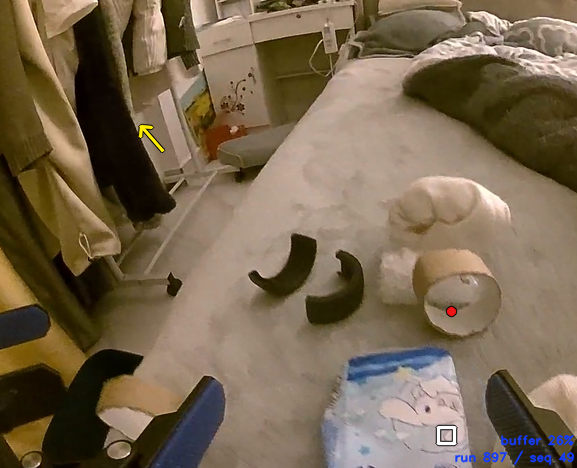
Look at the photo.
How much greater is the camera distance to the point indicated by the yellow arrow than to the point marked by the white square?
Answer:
122.9 cm farther.
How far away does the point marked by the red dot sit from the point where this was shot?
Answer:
About 18.4 cm from the camera.
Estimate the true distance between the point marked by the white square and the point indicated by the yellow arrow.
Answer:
That's roughly 150.9 cm.
